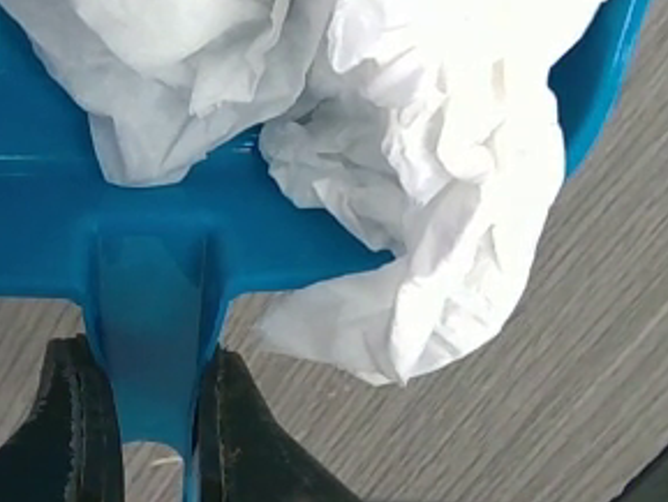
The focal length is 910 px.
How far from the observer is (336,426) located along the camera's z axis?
0.706 ft

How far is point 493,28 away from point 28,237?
0.065 meters

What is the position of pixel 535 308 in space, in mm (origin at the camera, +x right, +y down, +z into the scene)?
(43, 13, 210)

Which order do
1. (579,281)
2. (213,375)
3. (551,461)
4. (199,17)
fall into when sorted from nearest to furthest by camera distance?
(199,17) < (213,375) < (579,281) < (551,461)

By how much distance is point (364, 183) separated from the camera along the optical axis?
11.2 cm

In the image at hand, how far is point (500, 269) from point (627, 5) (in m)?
0.034

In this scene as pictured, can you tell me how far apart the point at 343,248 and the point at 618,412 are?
0.132 metres

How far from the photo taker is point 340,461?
0.723ft

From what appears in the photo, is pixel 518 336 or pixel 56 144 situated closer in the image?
pixel 56 144

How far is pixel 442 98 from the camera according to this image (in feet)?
0.319

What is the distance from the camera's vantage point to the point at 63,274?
0.116 m

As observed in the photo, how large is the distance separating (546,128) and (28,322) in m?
0.123

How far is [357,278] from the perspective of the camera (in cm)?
11.5

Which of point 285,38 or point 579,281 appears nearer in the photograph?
point 285,38

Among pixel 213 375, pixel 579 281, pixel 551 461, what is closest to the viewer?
pixel 213 375

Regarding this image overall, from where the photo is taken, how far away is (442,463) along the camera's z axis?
227 mm

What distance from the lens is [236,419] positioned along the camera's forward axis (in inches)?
4.13

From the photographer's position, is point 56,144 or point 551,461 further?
point 551,461

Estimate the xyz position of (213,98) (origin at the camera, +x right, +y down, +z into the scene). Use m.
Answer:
(-0.015, -0.018, 0.109)

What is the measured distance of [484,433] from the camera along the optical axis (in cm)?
22.4

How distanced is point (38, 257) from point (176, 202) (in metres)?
0.021

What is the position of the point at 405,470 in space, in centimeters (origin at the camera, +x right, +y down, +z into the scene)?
(1.7, 5.3, 22.5)

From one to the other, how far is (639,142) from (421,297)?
0.343 ft
